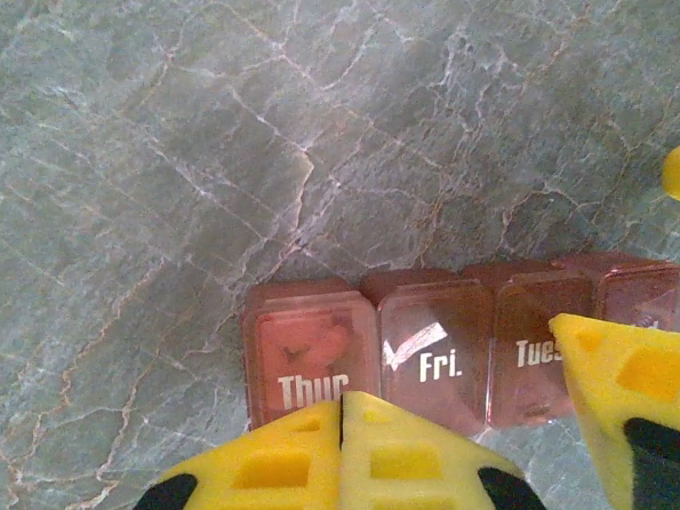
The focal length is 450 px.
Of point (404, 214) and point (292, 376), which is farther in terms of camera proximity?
point (404, 214)

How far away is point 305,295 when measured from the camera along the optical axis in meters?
0.10

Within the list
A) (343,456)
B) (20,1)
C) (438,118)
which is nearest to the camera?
(343,456)

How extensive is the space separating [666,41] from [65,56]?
0.16 m

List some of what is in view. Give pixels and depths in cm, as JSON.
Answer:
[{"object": "containers", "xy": [428, 355], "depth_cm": 10.2}]

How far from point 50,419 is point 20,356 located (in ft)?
0.06

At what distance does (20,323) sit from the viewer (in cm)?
10.0

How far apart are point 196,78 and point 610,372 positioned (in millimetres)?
105

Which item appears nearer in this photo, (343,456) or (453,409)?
(343,456)

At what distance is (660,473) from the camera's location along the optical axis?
2.80 inches

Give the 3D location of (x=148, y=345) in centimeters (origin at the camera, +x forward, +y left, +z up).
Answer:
(10.9, 4.6, -2.2)

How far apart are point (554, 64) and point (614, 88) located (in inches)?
0.84

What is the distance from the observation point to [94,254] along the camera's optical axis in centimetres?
10.1

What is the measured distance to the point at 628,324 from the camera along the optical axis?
0.373 feet

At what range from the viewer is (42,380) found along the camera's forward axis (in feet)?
0.34

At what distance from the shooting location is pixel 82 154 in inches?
3.80

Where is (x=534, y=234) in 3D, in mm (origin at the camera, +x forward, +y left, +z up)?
(129, -56, 6)

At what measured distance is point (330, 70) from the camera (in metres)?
0.11
